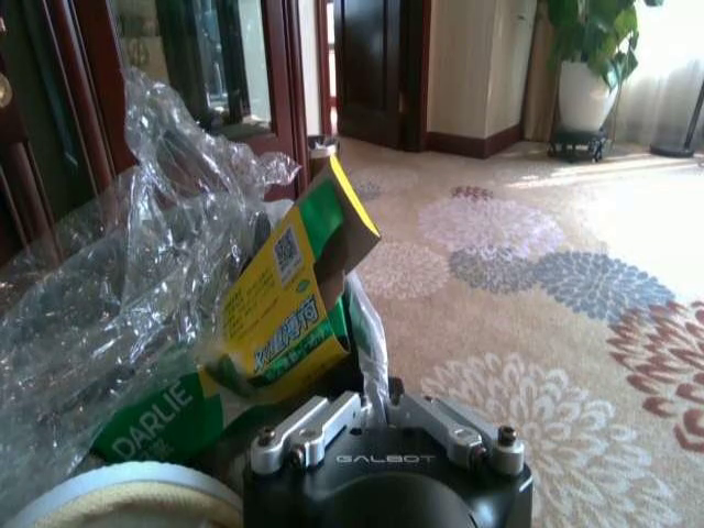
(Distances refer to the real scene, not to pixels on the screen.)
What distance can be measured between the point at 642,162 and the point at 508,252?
1.429 m

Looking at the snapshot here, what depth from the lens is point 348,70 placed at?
2.695 metres

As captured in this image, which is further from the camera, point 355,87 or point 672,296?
point 355,87

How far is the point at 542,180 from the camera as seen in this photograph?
1.861 meters

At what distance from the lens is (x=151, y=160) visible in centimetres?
16.0

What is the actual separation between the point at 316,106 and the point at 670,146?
2.205 m

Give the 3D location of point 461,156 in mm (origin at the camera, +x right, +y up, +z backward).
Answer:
(690, 554, -2301)

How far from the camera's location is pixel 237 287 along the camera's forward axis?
188 mm

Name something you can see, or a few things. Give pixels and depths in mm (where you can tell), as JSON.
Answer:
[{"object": "crinkled clear bag", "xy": [121, 276]}, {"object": "green-yellow wrapper", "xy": [281, 319], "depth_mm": 173}]

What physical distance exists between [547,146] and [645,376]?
194.1cm

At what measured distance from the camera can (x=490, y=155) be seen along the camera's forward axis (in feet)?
7.546

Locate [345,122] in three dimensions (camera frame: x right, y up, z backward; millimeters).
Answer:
(-68, 878, -2817)

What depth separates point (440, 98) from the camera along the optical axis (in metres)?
2.363

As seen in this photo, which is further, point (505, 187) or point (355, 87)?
point (355, 87)

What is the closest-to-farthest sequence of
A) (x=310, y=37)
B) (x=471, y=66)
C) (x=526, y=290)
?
(x=526, y=290)
(x=310, y=37)
(x=471, y=66)

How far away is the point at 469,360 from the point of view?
0.848m

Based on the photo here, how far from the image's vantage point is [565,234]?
1.347 m

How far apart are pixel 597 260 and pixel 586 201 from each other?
52.5cm
